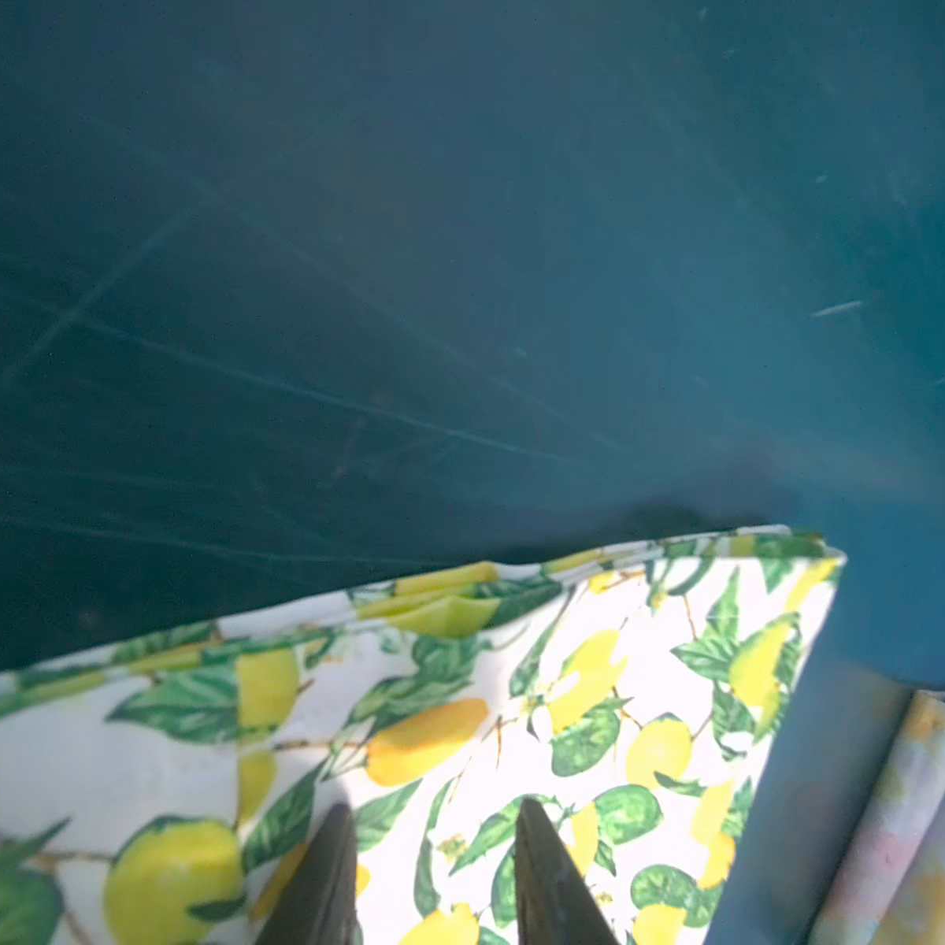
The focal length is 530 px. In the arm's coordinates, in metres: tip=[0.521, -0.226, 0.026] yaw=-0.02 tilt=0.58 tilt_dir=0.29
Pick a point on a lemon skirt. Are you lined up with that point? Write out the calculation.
Lemon skirt: at (179, 761)
Going straight down, the gripper lands at: (438, 790)
Error right in the picture ≈ -0.039 m
Error up in the picture ≈ 0.024 m
Picture right, in the arm's axes = (cos(yaw), sin(yaw)) = (cos(-0.02), sin(-0.02)) = (1.000, -0.020)
Picture up, in the arm's axes = (-sin(yaw), cos(yaw)) = (0.020, 1.000)
Move = error right × picture right + error up × picture up = -0.039 × (1.000, -0.020) + 0.024 × (0.020, 1.000) = (-0.039, 0.025) m
Goal = tip + move = (0.521, -0.226) + (-0.039, 0.025) = (0.482, -0.201) m
Distance to move = √((-0.039)² + 0.025²) = 0.046 m
Lined up (within 0.02 m)? 0.046 ≥ 0.02, so no
